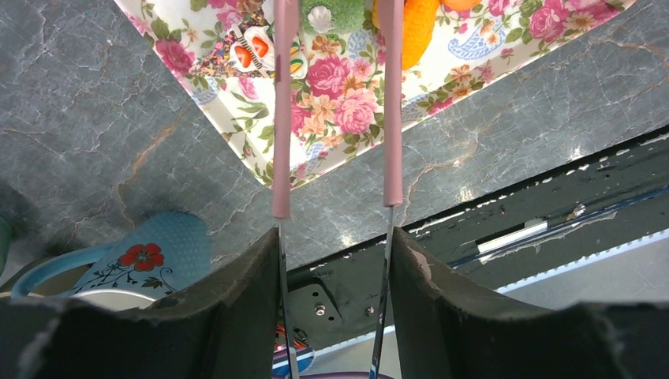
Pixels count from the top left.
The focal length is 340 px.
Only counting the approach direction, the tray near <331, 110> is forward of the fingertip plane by 0.13 m.
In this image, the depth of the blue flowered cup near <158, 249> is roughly 0.23 m.
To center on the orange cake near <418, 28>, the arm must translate right.
